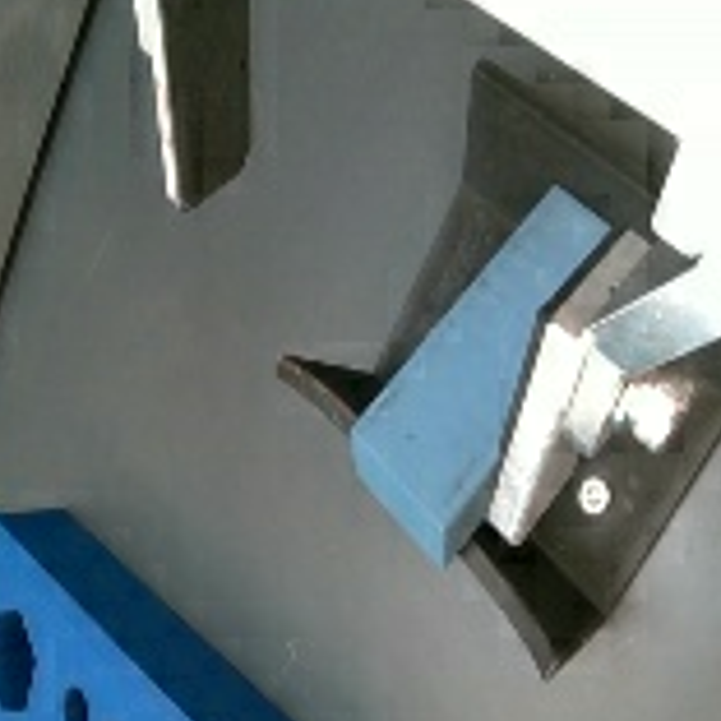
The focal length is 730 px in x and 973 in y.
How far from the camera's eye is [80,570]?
365 millimetres

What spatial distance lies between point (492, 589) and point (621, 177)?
10.8 centimetres

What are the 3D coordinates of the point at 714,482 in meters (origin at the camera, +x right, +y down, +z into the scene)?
(0.122, 0.032, 0.258)

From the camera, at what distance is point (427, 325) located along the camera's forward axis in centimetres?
30.6

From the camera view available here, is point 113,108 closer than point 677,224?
No

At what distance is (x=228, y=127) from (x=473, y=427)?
0.378 ft

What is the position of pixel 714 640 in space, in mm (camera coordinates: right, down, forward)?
(122, 73, 254)

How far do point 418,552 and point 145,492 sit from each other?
0.534 feet

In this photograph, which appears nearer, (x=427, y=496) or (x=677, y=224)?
(x=677, y=224)

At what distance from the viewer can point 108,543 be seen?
39.9 cm

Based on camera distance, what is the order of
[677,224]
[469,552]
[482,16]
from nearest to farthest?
1. [677,224]
2. [469,552]
3. [482,16]

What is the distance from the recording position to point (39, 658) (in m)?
0.349

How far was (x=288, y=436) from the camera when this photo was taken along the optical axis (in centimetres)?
34.4

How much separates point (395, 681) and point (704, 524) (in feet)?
0.432

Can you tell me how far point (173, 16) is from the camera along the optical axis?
12.2 centimetres

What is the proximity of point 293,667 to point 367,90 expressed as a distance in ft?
0.665

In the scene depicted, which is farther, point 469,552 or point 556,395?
point 469,552

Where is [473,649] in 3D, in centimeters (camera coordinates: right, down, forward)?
(4.6, 8.9, 29.4)

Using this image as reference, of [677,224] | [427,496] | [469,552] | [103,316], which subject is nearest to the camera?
[677,224]

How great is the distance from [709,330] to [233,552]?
290 millimetres

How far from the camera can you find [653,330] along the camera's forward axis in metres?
0.100

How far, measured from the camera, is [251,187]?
36.4 centimetres

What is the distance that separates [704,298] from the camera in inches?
3.75
